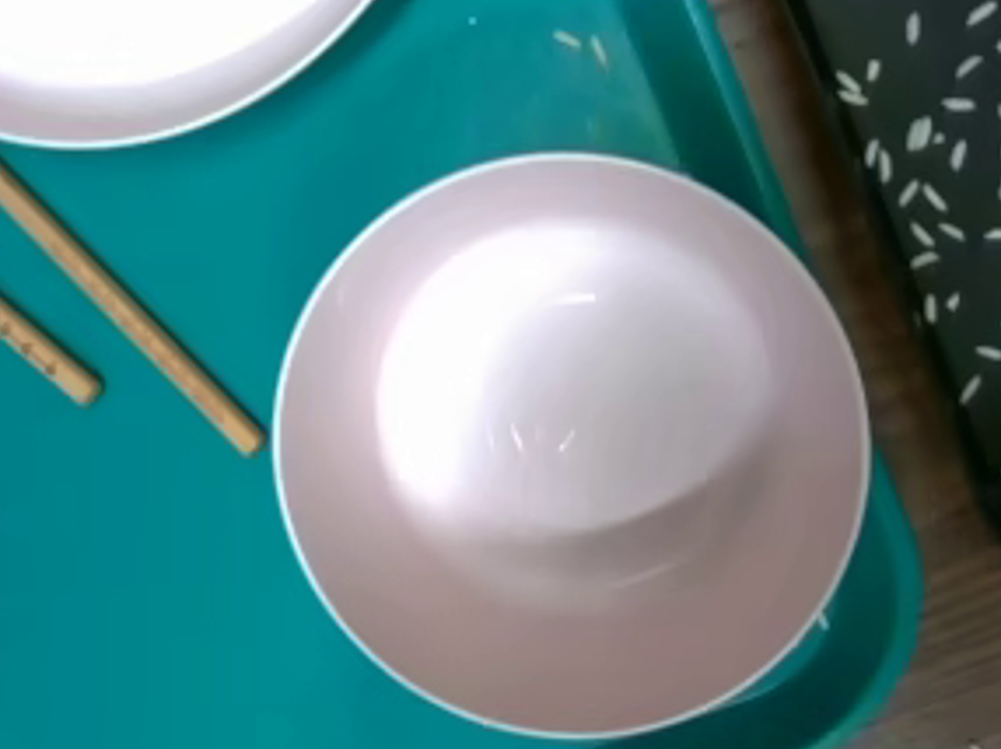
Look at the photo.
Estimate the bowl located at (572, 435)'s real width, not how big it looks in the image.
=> 12.2 cm
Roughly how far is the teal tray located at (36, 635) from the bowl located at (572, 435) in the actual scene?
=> 16.1 cm
